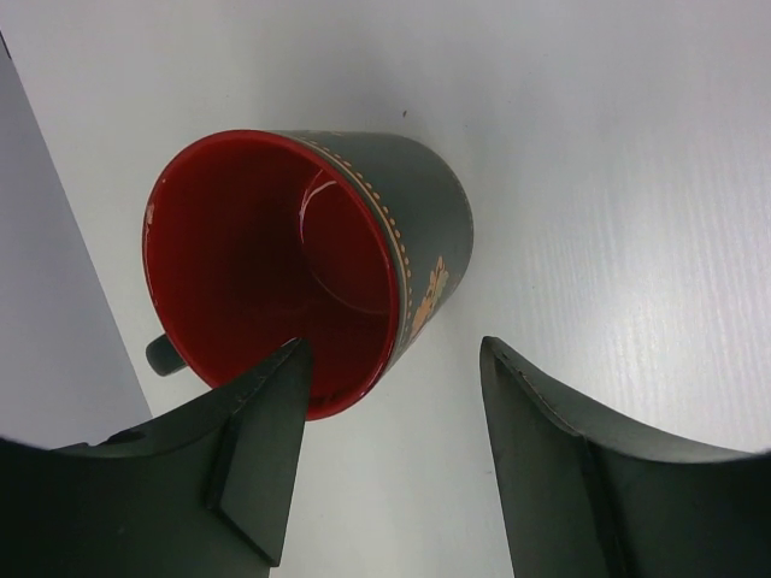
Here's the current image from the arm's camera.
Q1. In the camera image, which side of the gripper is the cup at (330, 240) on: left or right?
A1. Left.

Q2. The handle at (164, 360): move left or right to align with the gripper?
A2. Right.

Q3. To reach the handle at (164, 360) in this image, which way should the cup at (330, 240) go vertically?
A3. Down.

